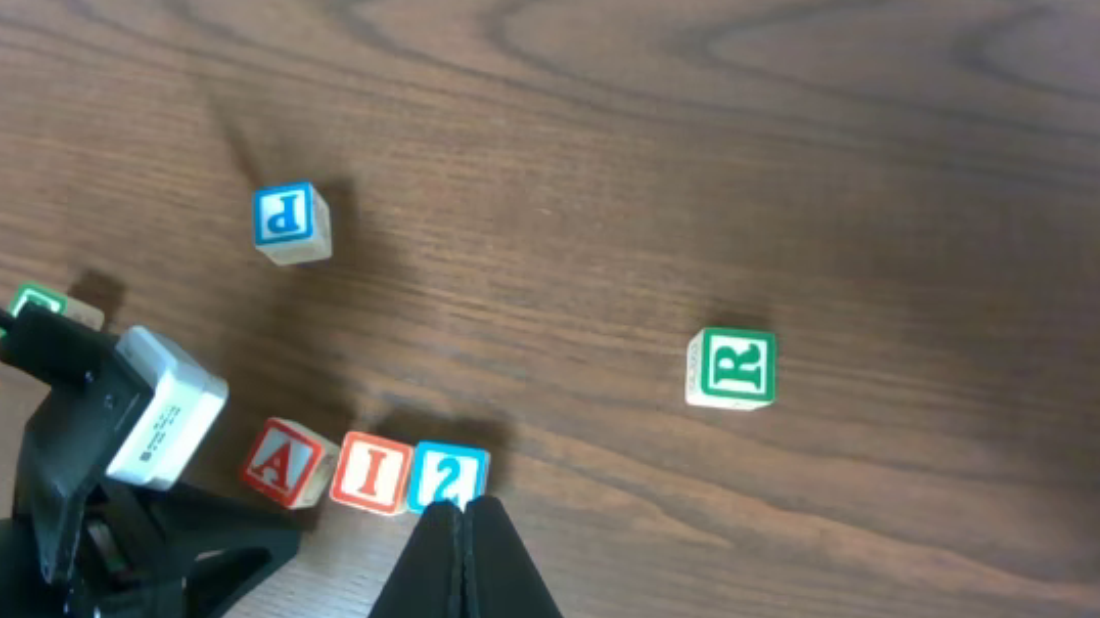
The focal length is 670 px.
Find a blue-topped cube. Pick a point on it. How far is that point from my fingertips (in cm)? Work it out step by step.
Where the fingertips would meet: pixel (452, 549), depth ≈ 9.5 cm
Blue-topped cube: pixel (448, 475), depth ≈ 27.9 cm
Forward = object depth − fingertip depth = 27.9 − 9.5 = 18.4 cm
Right of the fingertips ≈ -0.2 cm
Down from the fingertips ≈ 3.6 cm
Straight-line distance = √(forward² + right² + down²) = √(18.4² + (-0.2)² + 3.6²) = 18.7 cm
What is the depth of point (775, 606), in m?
0.278
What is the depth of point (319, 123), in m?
0.365
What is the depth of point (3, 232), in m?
0.373
